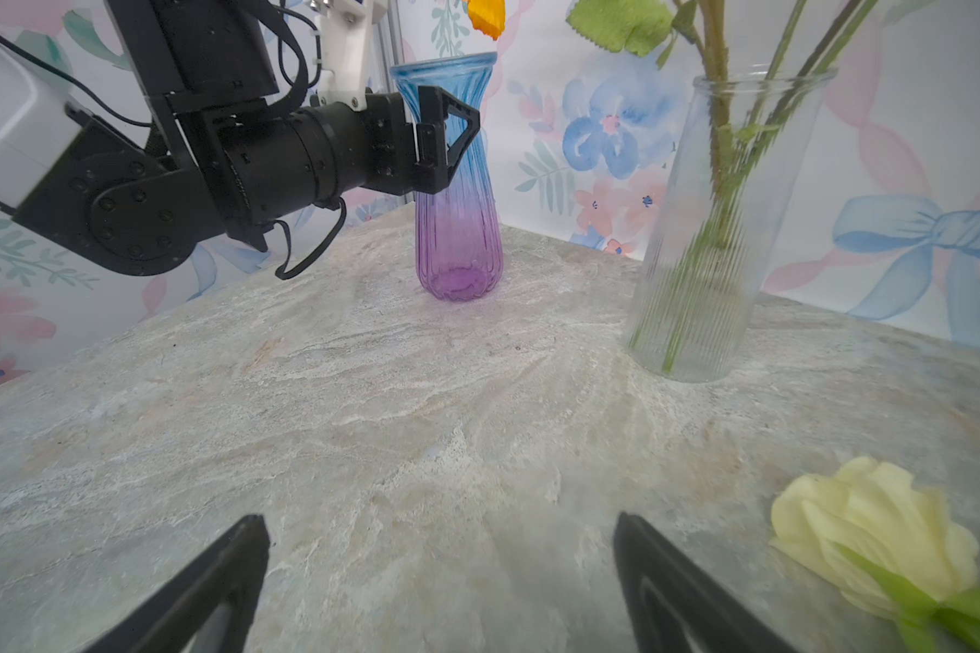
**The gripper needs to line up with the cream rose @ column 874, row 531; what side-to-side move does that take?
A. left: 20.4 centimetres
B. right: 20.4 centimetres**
B. right: 20.4 centimetres

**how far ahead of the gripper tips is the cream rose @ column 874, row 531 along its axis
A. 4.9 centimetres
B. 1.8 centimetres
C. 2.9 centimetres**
A. 4.9 centimetres

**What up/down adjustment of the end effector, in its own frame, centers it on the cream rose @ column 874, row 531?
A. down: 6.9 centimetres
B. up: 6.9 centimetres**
A. down: 6.9 centimetres

